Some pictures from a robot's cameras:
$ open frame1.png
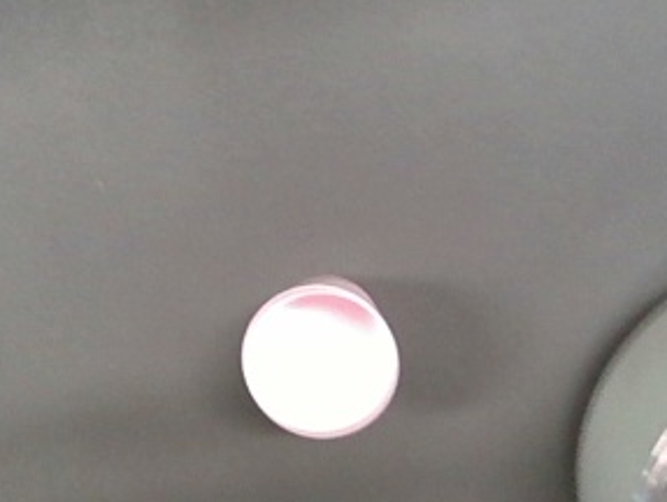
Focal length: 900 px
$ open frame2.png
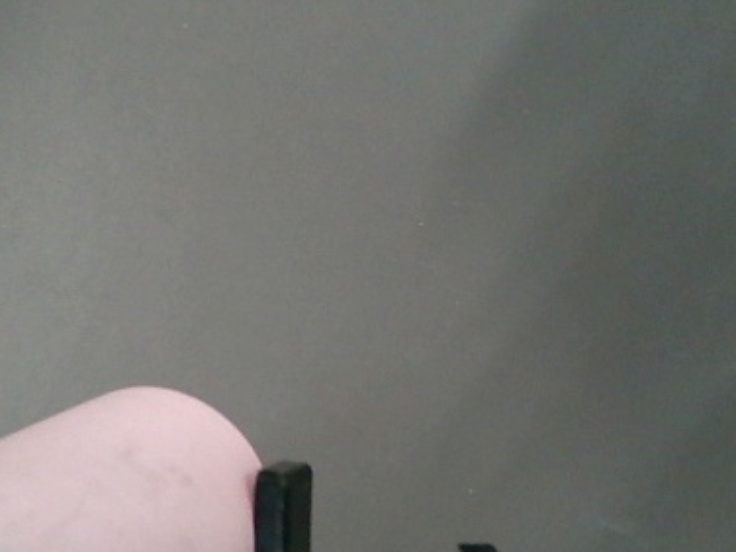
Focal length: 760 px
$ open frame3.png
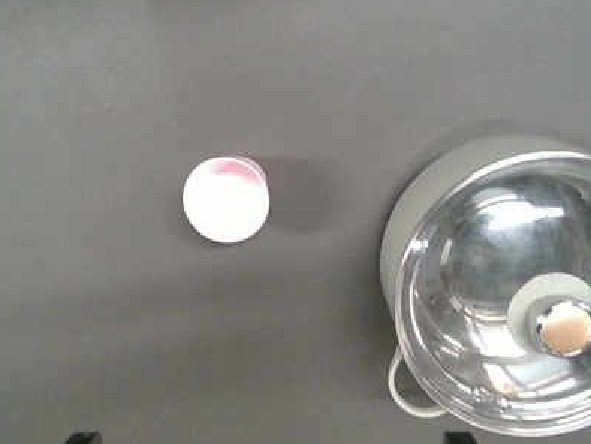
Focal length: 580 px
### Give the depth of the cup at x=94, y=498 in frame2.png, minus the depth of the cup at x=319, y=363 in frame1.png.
-0.314 m

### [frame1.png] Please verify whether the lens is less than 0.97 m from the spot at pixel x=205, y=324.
yes

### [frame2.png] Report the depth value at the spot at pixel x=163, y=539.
0.137 m

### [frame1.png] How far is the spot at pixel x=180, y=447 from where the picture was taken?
0.540 m

